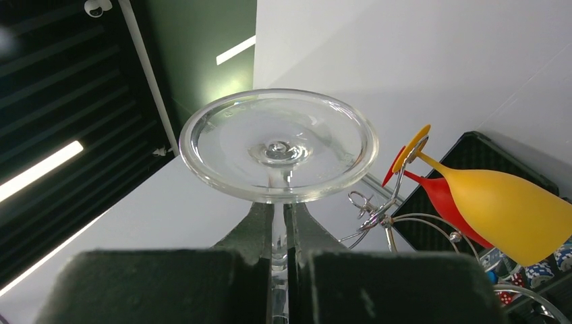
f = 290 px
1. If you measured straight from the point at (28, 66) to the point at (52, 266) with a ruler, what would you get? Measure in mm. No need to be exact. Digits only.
2140
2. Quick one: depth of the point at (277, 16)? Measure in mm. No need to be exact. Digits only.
870
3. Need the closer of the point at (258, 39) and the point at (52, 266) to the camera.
point at (52, 266)
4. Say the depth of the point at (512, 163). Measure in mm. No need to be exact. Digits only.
610
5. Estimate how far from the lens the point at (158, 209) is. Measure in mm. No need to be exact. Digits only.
904
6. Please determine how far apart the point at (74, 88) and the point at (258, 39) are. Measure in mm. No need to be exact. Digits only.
2100
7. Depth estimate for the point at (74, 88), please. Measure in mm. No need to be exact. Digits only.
2335
